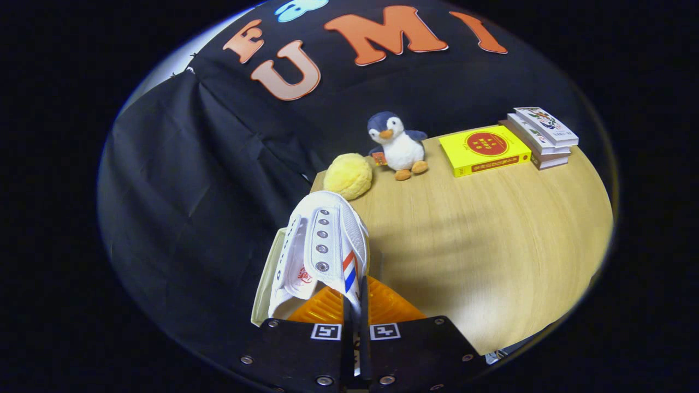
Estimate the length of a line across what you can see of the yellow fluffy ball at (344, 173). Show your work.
Actual span ≈ 14.0 cm
Edges: (329, 166), (371, 185)
Apparent span = √((371 − 329)² + (185 − 166)²) = 46 px
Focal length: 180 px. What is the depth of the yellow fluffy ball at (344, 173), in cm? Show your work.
Depth = focal length × actual span / apparent span = 180 × 14.0 / 46 = 54.8 cm
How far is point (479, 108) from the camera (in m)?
0.474
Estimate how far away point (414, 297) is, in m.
0.300
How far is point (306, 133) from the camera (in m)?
0.814
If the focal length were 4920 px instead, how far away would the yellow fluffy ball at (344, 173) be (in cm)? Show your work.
Depth = focal length × actual span / apparent span = 4920 × 14.0 / 46 = 1497.4 cm
